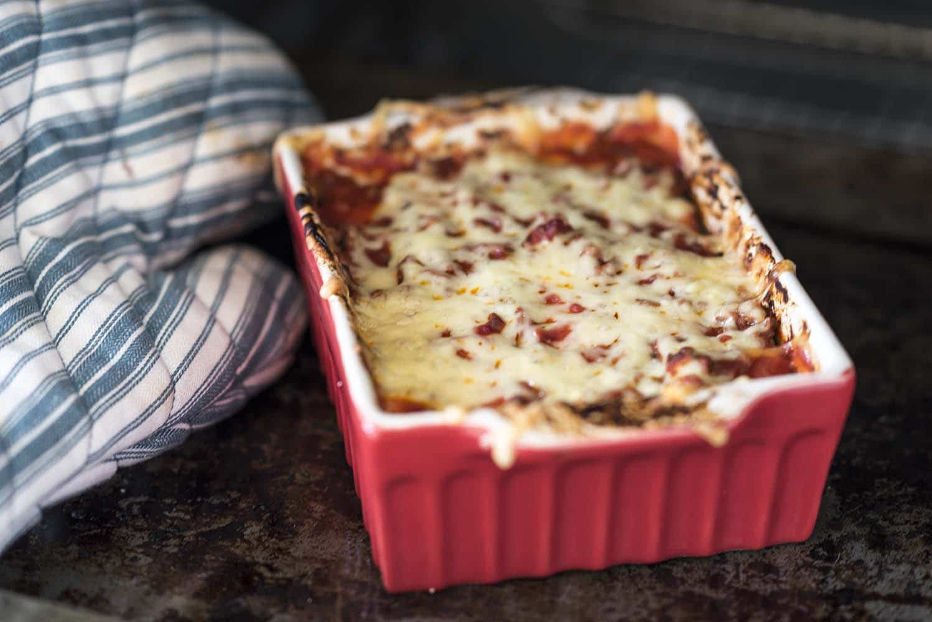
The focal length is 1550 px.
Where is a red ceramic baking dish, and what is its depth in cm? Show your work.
Pixel: (577, 476)
Edges: (340, 420), (833, 448)
Apparent span = sqrt((833 - 340)**2 + (448 - 420)**2) = 494 px
True span ~ 14.5 cm
Depth = focal length * true span / apparent span = 1550 * 14.5 / 494 = 45.5 cm
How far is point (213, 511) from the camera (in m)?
0.502
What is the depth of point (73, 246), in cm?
52.7
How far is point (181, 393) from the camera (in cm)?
51.1
